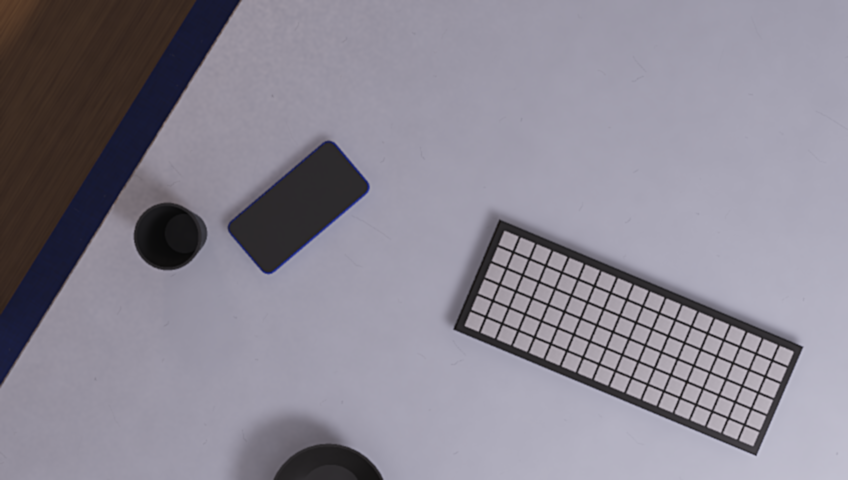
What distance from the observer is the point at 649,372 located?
1.431 m

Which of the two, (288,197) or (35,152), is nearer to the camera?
(288,197)

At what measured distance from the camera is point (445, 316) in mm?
1446

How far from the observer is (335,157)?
1431 millimetres

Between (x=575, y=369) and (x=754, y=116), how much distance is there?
1.105 feet

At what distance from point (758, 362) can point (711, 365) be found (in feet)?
0.167

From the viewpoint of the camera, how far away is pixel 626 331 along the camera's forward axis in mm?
1429

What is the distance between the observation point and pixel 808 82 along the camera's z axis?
143.5cm

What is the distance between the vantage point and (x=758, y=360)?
1430 mm

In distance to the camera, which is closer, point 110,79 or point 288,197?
point 288,197

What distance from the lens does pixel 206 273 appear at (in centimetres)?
144.4

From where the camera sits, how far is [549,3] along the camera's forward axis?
143.2cm

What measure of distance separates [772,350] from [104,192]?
1.286 metres

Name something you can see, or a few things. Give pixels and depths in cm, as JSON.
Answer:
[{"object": "cup", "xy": [169, 236], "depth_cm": 143.9}, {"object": "keyboard", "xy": [627, 337], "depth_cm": 143.2}]

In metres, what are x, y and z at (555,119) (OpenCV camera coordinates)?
(0.143, -0.131, 1.437)

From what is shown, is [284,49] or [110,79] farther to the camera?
[110,79]

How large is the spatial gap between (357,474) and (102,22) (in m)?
0.792

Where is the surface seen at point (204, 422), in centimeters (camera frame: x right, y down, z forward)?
(-24.1, 20.0, 145.1)
